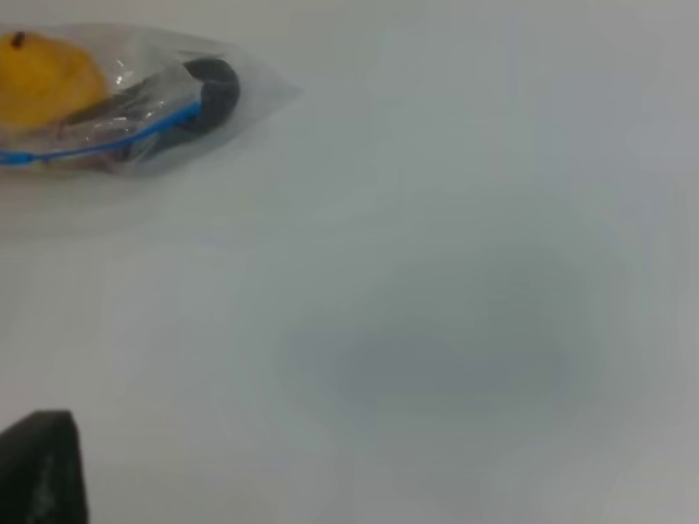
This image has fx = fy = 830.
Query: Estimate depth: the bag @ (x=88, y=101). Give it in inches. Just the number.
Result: 21.4
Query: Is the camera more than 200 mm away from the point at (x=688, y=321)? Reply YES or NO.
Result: YES.
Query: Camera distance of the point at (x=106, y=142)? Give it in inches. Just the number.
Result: 20.9
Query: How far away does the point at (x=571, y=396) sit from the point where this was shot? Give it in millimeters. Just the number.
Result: 405
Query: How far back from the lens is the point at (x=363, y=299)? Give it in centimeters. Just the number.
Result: 45.9
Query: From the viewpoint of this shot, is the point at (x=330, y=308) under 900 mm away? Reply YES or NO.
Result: YES.
